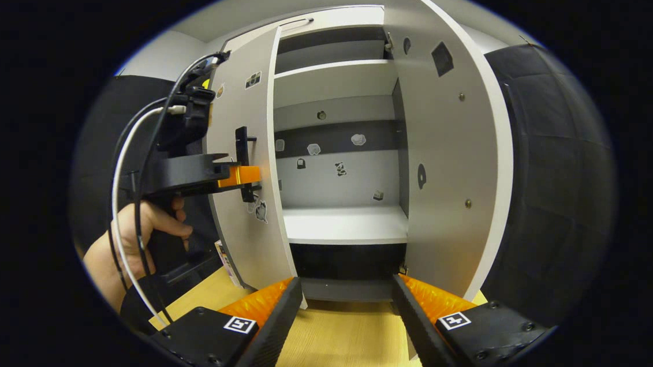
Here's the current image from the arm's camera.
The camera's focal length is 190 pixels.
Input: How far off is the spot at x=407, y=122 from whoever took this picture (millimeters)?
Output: Roughly 298 mm.
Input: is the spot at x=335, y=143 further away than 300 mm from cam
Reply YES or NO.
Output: YES.
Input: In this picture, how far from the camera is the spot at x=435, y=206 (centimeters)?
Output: Roughly 19.1 cm.
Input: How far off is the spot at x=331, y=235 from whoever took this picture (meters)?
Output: Roughly 0.395 m.
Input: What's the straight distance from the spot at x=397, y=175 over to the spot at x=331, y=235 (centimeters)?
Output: Roughly 33.5 cm.
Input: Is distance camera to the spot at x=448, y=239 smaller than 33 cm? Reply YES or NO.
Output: YES.
